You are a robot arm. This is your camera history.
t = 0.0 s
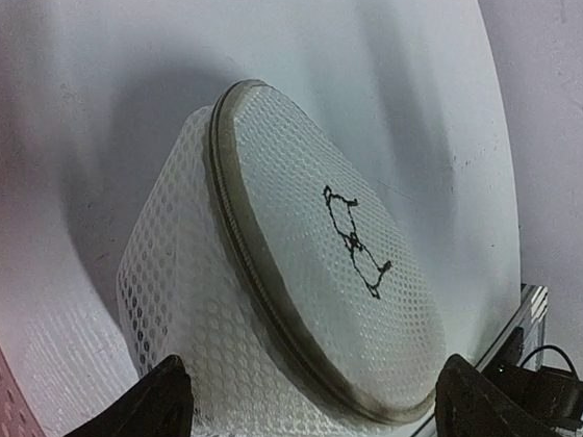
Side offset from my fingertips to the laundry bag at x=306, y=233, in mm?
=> Left by 3 mm
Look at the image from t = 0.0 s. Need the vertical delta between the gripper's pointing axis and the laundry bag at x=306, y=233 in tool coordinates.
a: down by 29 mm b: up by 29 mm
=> b
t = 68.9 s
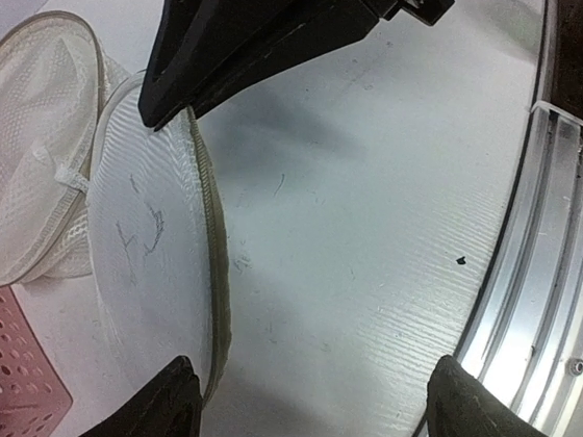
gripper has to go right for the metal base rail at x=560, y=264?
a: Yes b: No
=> a
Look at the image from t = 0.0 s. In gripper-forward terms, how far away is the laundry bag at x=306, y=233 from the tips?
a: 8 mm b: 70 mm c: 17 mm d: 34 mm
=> d
